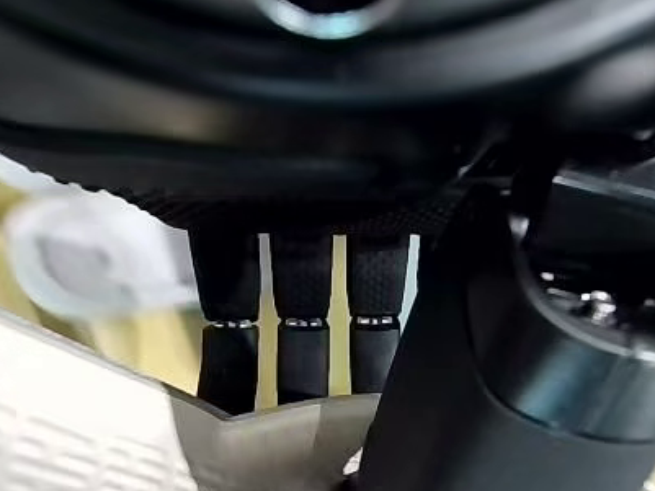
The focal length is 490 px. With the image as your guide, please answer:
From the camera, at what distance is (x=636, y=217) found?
0.057 meters

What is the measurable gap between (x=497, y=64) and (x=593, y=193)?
0.74 inches

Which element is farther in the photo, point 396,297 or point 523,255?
point 396,297

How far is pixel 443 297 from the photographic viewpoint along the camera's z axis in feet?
0.203

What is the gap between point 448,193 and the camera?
7.2cm

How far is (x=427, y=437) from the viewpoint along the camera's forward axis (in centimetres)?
6.2

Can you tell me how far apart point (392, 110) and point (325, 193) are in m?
0.017

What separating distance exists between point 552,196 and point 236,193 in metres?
0.041

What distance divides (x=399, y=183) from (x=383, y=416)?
33mm

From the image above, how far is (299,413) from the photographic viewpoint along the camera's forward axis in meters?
0.098

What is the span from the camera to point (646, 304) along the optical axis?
0.058m

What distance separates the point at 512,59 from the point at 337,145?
0.76 inches

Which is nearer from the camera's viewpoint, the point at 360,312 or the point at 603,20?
the point at 603,20

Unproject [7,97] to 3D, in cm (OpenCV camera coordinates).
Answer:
(-3.4, -1.5, 5.7)

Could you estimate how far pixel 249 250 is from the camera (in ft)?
0.435

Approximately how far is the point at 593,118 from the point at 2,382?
0.280ft

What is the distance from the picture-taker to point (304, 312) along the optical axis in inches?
5.63

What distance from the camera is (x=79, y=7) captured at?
1.92 inches

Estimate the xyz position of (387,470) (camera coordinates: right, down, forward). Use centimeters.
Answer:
(0.9, 3.3, 6.8)

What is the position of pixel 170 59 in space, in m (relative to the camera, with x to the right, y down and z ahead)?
(-0.015, -0.017, 0.051)
